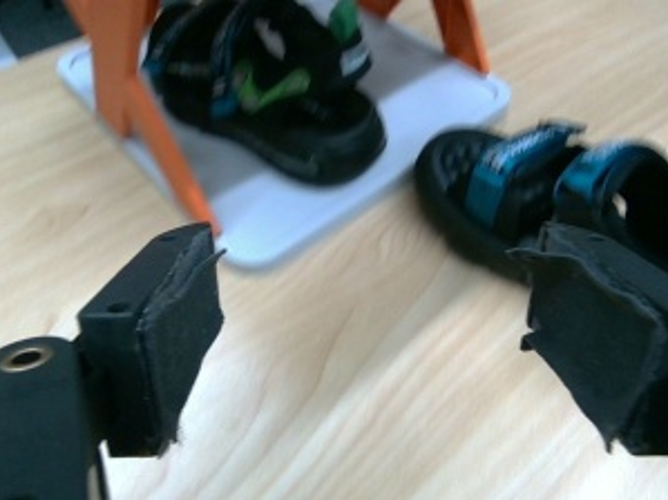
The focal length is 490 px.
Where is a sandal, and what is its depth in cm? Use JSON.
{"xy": [253, 70], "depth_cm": 28.0}
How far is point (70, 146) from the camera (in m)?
0.325
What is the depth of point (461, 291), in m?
0.265
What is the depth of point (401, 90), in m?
0.350
